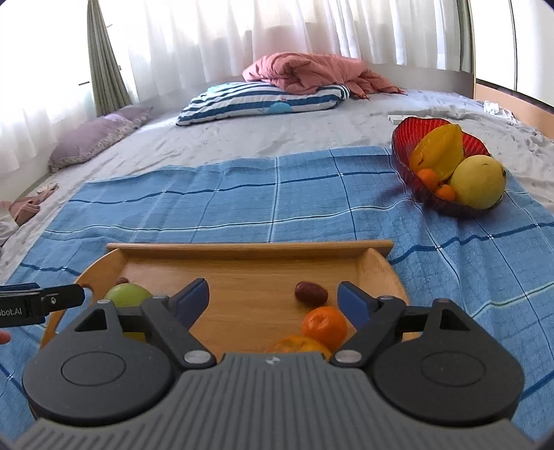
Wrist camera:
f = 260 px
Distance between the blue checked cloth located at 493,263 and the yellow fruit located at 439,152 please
18.3 centimetres
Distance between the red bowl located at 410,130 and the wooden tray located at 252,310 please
37.7 centimetres
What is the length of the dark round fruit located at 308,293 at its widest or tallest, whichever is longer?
Maybe 3.0 centimetres.
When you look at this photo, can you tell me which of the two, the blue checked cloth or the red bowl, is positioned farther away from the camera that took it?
The red bowl is the more distant one.
